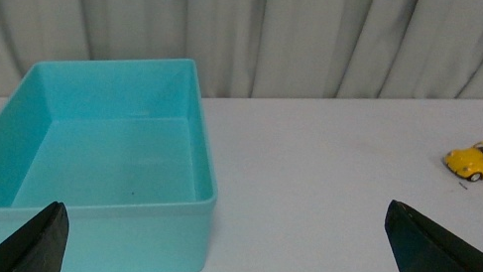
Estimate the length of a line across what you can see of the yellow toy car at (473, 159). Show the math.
True size ≈ 4.4 cm
Edges: (472, 147), (477, 180)
Size in the image = √((477 − 472)² + (180 − 147)²) = 33 px
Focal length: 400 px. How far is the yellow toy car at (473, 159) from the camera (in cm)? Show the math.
Depth = focal length × true size ÷ size in the image = 400 × 4.4 ÷ 33 = 53.3 cm
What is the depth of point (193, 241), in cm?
35.0
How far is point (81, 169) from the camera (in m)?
0.52
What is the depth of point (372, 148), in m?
0.58
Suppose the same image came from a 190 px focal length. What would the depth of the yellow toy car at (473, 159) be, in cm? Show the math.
Depth = focal length × true size ÷ size in the image = 190 × 4.4 ÷ 33 = 25.3 cm
